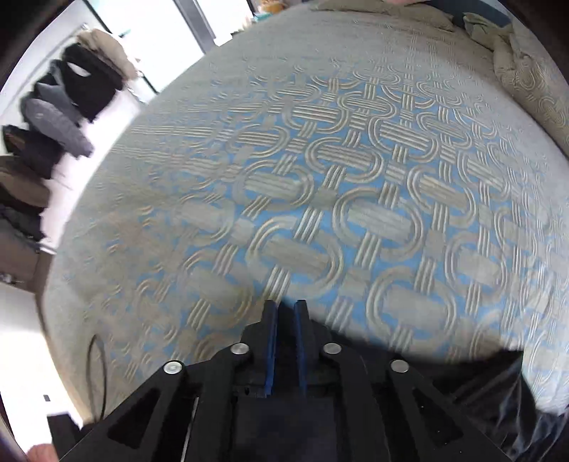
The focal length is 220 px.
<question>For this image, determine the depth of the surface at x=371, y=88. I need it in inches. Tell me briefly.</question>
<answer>Depth: 10.3 inches.</answer>
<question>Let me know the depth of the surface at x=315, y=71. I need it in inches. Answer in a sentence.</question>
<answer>The camera is 11.8 inches from the surface at x=315, y=71.</answer>
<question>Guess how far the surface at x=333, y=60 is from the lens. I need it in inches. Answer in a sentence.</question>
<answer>Its depth is about 12.2 inches.</answer>
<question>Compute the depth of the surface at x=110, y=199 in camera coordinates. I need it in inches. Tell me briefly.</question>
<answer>11.7 inches from the camera.</answer>
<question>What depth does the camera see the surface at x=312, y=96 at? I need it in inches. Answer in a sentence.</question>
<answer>It's about 10.7 inches away.</answer>
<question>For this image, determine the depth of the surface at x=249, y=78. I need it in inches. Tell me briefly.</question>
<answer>Approximately 13.0 inches.</answer>
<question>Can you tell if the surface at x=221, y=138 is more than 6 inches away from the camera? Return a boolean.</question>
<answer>True</answer>
